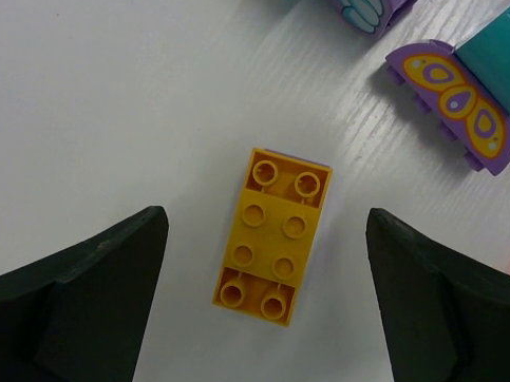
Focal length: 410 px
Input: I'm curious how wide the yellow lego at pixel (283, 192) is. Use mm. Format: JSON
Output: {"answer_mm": 31}
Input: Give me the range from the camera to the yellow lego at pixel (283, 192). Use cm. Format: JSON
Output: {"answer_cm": 16.0}
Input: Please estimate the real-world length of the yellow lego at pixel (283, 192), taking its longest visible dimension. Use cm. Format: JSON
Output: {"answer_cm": 6.3}
